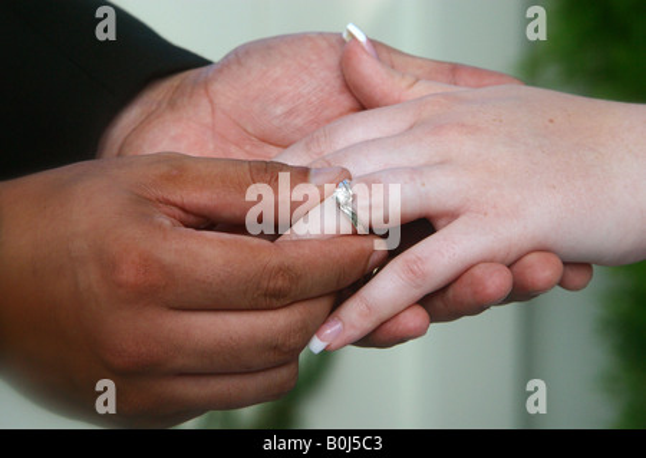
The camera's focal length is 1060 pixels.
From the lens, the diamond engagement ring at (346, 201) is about 409 millimetres away.
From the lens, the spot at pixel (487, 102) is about 453 millimetres away.
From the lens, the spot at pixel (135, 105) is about 527 millimetres away.
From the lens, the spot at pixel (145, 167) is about 386 millimetres away.
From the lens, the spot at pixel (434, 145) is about 436 millimetres away.
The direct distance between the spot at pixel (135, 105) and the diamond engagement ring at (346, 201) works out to 165 millimetres.
